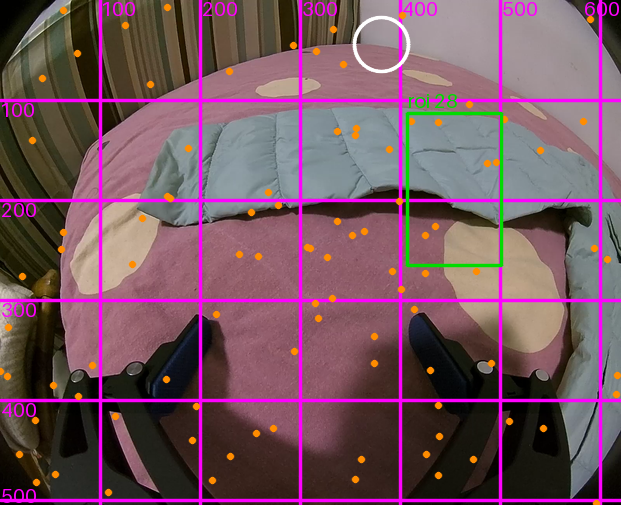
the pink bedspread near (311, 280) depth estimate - 4 inches
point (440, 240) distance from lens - 5 inches
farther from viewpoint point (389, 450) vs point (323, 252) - point (323, 252)
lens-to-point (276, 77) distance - 13 inches
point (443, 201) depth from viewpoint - 6 inches
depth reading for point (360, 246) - 5 inches
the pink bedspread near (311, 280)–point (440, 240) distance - 3 inches
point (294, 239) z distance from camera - 5 inches
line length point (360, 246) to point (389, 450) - 4 inches
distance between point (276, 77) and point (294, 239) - 14 inches
